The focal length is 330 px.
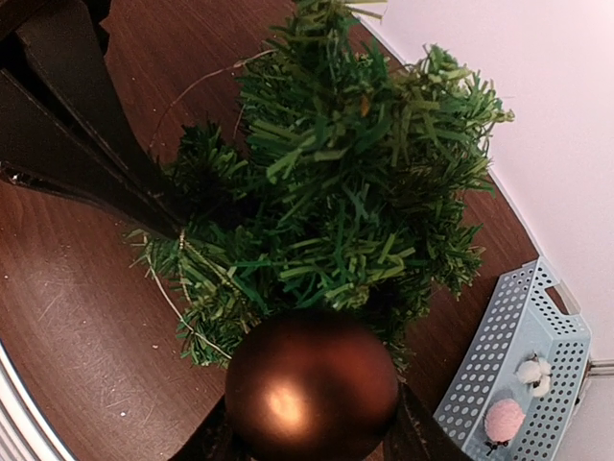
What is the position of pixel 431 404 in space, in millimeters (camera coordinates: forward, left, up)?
(349, -150, -221)

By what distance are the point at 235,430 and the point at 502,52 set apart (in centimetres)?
55.5

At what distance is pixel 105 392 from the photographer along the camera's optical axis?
0.25 meters

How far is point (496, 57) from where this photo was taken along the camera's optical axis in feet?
1.33

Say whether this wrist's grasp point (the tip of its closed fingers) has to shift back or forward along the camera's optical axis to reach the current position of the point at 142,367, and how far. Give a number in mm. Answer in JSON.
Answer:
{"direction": "forward", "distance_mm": 176}

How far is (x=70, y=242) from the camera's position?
0.28 metres

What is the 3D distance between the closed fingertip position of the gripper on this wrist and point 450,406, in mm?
325

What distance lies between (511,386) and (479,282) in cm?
17.6

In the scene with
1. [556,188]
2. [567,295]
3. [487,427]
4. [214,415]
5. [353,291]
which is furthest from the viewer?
[556,188]

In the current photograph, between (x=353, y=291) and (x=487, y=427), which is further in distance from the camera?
(x=487, y=427)

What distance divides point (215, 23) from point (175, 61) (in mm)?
103

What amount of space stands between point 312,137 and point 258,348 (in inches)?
2.07

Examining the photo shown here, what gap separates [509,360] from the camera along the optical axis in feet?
1.32

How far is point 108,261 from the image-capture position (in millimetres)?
286

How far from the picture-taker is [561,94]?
35.5cm

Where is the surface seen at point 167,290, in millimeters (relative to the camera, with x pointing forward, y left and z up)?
(298, 143, -62)

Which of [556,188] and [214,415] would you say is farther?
[556,188]

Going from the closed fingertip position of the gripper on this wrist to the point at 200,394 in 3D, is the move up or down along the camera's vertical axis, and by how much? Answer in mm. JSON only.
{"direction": "down", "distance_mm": 108}

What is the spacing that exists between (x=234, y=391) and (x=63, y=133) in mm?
77

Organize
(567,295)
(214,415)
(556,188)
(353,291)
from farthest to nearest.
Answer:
1. (556,188)
2. (567,295)
3. (353,291)
4. (214,415)

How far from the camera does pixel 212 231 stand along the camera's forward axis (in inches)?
4.29

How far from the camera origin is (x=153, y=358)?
27.4 cm

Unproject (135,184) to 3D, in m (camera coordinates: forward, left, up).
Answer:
(0.083, 0.050, 0.012)

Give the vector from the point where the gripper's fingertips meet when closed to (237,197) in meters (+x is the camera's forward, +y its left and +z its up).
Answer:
(0.048, 0.034, 0.068)

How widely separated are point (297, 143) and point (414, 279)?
3.07 inches

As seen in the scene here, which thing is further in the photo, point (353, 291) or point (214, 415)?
point (353, 291)

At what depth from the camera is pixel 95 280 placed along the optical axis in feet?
0.90
